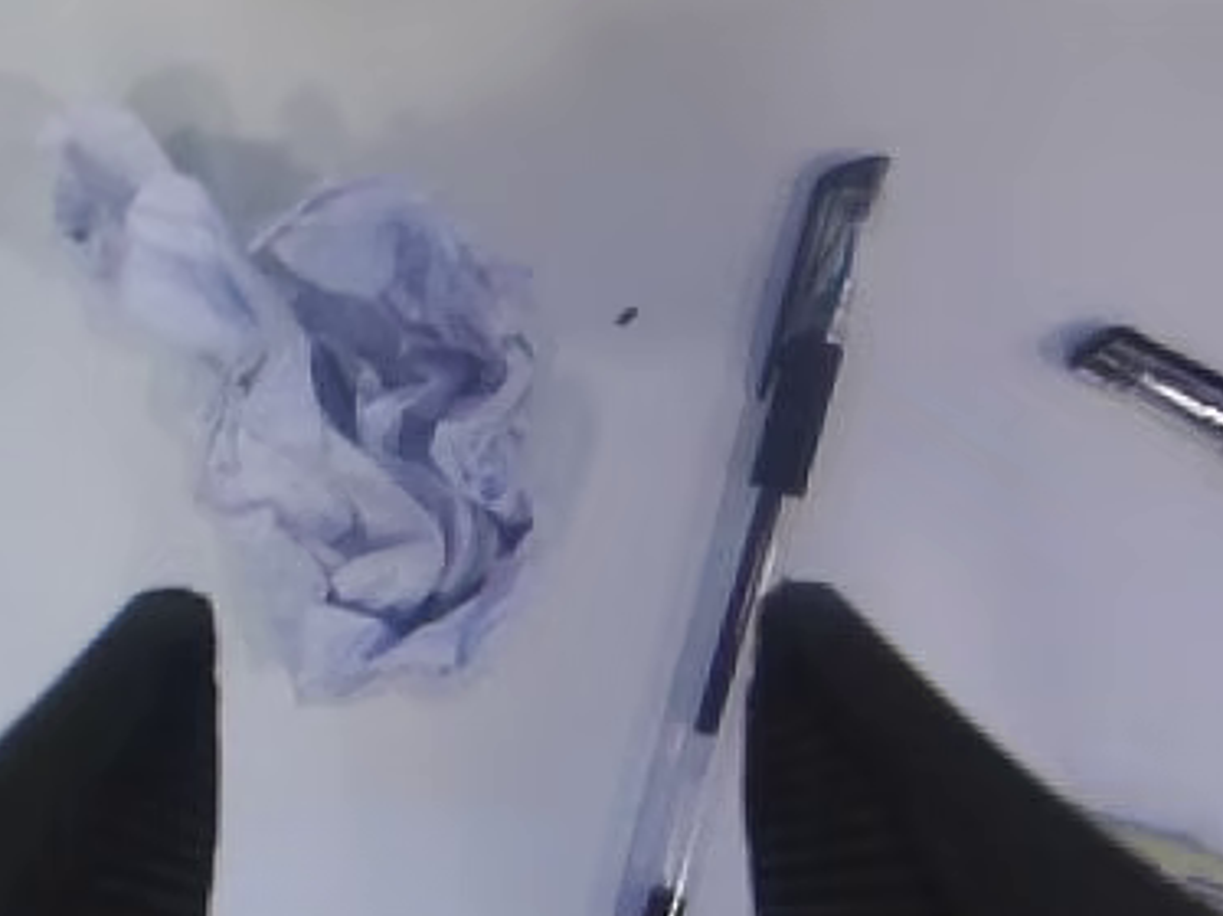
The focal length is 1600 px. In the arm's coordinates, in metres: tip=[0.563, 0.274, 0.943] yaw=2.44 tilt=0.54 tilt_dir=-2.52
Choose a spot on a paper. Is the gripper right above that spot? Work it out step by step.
Paper: pixel (361, 433)
Spot straight below the gripper: (344, 604)
Offset right in the picture ≈ 0.000 m
Offset up in the picture ≈ 0.026 m
Picture right, in the arm's axes = (cos(yaw), sin(yaw)) = (cos(2.44), sin(2.44)) = (-0.764, 0.645)
Picture up, in the arm's axes = (-sin(yaw), cos(yaw)) = (-0.645, -0.764)
Move = offset right * picture right + offset up * picture up = 0.000 * (-0.764, 0.645) + 0.026 * (-0.645, -0.764) = (-0.017, -0.020) m
Target = tip + move = (0.563, 0.274) + (-0.017, -0.020) = (0.546, 0.254) m
Length of the move = sqrt((-0.017)^2 + (-0.020)^2) = 0.026 m
Lined up (within 0.02 m)? 0.026 >= 0.02, so no
